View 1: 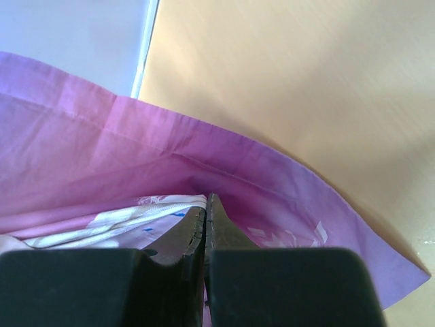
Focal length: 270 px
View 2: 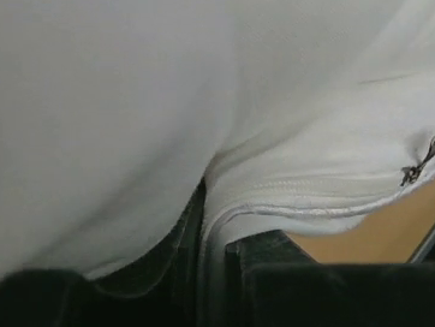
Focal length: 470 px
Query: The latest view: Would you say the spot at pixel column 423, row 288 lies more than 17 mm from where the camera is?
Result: Yes
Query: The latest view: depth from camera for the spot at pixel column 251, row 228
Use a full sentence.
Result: Looking through the camera, the spot at pixel column 251, row 228 is about 100 mm away.
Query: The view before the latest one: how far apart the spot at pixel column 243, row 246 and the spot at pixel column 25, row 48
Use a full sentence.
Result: In the real scene, the spot at pixel column 243, row 246 and the spot at pixel column 25, row 48 are separated by 508 mm, point to point.
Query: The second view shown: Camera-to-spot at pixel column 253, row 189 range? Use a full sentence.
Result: In camera coordinates, the spot at pixel column 253, row 189 has a depth of 113 mm.
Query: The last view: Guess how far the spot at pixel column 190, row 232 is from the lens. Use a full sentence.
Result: The spot at pixel column 190, row 232 is at a depth of 100 mm.
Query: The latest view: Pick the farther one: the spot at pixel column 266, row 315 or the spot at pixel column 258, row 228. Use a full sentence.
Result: Of the spot at pixel column 266, row 315 and the spot at pixel column 258, row 228, the more remote from the camera is the spot at pixel column 258, row 228.
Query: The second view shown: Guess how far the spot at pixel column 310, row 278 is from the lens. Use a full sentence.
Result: The range from the camera to the spot at pixel column 310, row 278 is 35 mm.
